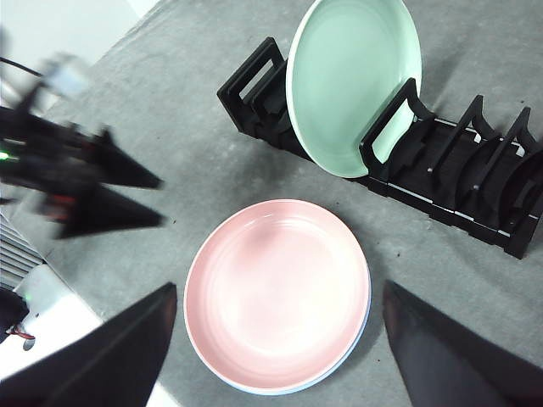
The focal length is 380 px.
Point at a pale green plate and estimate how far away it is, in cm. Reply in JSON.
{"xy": [355, 51], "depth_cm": 41.4}
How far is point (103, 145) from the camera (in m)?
0.360
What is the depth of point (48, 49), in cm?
137.1
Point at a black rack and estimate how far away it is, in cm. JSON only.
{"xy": [455, 191], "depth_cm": 39.1}
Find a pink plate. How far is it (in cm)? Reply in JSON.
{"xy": [276, 304], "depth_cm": 41.2}
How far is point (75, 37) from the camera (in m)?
1.424
